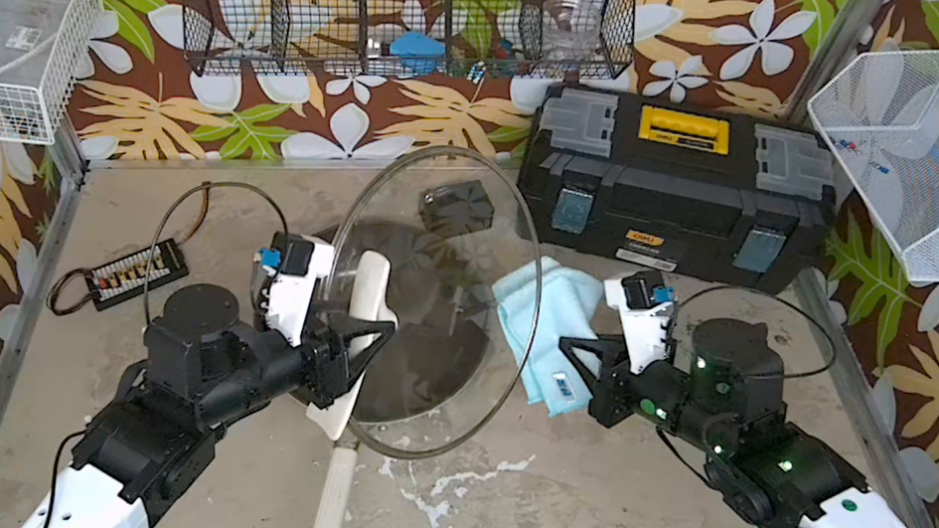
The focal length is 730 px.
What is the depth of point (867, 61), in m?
1.027
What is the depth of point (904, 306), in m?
0.951
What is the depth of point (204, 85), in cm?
114.8
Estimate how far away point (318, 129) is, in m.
1.219
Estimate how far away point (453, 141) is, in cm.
124.6
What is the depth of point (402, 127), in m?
1.221
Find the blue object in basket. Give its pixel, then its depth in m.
(419, 52), 0.964 m
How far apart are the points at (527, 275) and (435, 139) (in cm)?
49.0
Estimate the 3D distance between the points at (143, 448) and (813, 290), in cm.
104.0
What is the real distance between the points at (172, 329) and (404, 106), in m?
0.731
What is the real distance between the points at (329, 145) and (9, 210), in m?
0.504
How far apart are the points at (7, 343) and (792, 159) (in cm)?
114.4
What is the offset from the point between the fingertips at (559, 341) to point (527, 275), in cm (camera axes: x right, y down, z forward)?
-3.2, -6.9, 1.7
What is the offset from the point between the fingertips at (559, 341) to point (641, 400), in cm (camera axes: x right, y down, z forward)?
5.2, 4.1, -10.0
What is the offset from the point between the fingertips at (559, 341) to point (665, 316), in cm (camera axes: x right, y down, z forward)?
7.1, -3.8, -10.8
